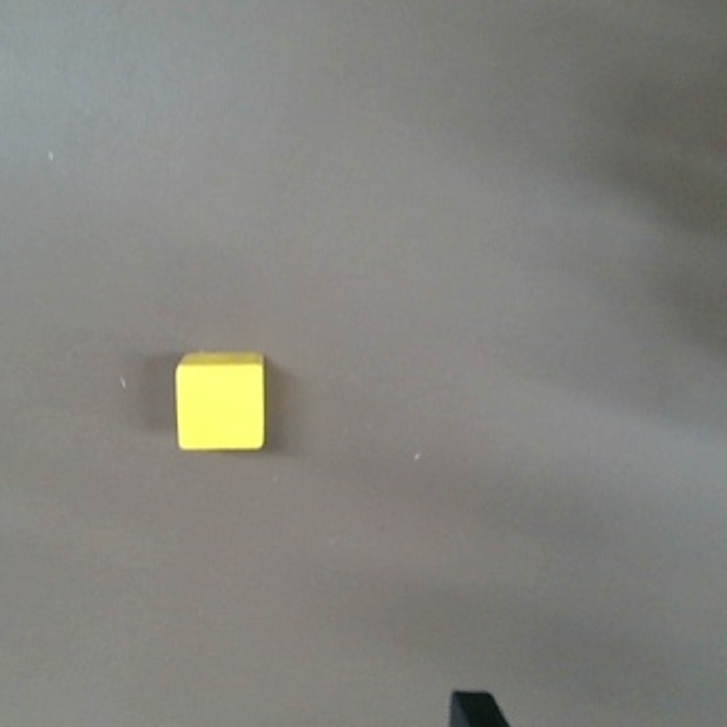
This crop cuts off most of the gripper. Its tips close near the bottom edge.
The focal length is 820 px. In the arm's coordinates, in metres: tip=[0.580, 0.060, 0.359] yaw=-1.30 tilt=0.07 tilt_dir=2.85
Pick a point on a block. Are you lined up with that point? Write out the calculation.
Block: pixel (220, 406)
Going straight down, the gripper lands at: (268, 420)
Offset right in the image ≈ -0.027 m
Offset up in the image ≈ 0.008 m
Image right, in the arm's axes = (cos(yaw), sin(yaw)) = (cos(-1.30), sin(-1.30)) = (0.267, -0.964)
Image up, in the arm's axes = (-sin(yaw), cos(yaw)) = (0.964, 0.267)
Move = offset right × image right + offset up × image up = -0.027 × (0.267, -0.964) + 0.008 × (0.964, 0.267) = (0.001, 0.028) m
Target = tip + move = (0.580, 0.060) + (0.001, 0.028) = (0.581, 0.088) m
Length of the move = √(0.001² + 0.028²) = 0.028 m
Lined up (within 0.02 m)? 0.028 ≥ 0.02, so no
